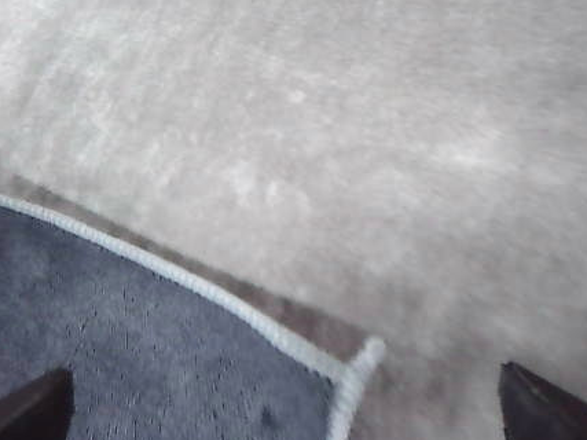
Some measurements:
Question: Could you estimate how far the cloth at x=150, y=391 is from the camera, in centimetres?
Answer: 22.4 centimetres

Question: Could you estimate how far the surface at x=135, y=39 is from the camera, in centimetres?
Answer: 31.2 centimetres

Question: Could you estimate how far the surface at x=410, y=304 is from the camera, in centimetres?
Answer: 18.3 centimetres

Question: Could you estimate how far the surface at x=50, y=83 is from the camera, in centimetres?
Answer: 34.2 centimetres

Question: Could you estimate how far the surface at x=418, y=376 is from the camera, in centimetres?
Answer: 17.4 centimetres

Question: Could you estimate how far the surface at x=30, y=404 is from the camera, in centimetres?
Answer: 10.3 centimetres

